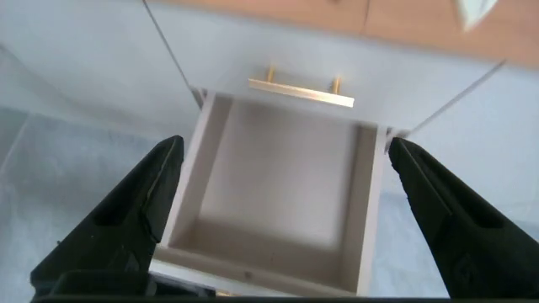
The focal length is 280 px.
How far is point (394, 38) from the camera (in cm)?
24.9
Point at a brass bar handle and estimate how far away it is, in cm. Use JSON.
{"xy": [301, 93], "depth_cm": 37.3}
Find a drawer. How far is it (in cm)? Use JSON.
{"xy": [401, 81], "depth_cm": 32.5}
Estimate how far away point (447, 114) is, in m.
0.374
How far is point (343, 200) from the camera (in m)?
0.584
